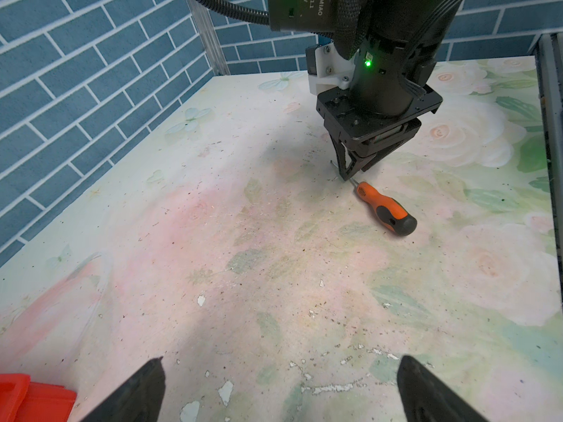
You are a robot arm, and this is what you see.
Q: What's the depth of the surface at (x=482, y=31) in this frame? A rough figure will do. Don't use digits.
A: Four hundred forty-five millimetres.
Q: Estimate the distance from the camera to the surface at (x=526, y=88). A rough figure will do. Don't use digits.
A: Three hundred fifty-seven millimetres.
Q: What is the depth value of the surface at (x=419, y=213)? A rough figure will do. Don't use digits.
A: Two hundred sixty-six millimetres.
Q: From the camera, how far is the surface at (x=96, y=363)? A rough figure will do. Don't use digits.
A: Two hundred forty-two millimetres.
Q: Does the surface at (x=275, y=238) lie farther from the camera than the surface at (x=234, y=209)? Yes or no?
A: No.
Q: What's the distance from my viewpoint to the surface at (x=304, y=213)? A rough figure will do. Don't use digits.
A: Three hundred three millimetres.
